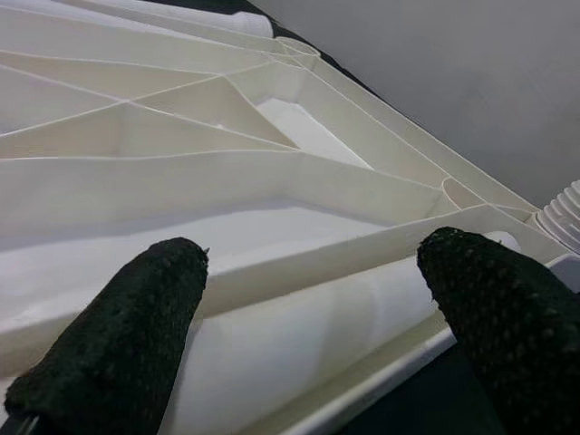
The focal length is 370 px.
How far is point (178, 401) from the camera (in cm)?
8.6
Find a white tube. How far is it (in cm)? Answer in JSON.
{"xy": [255, 357], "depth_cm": 10.4}
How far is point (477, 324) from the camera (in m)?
0.08
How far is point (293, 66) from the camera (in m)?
0.36
